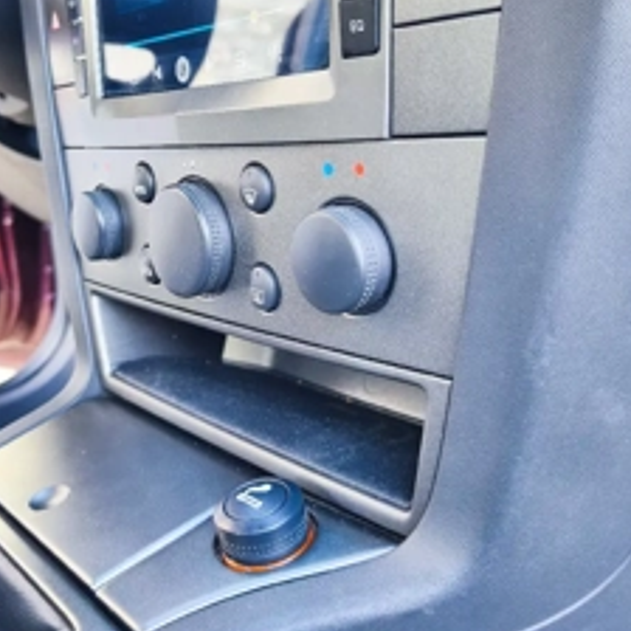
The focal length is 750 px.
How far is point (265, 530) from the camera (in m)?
0.24
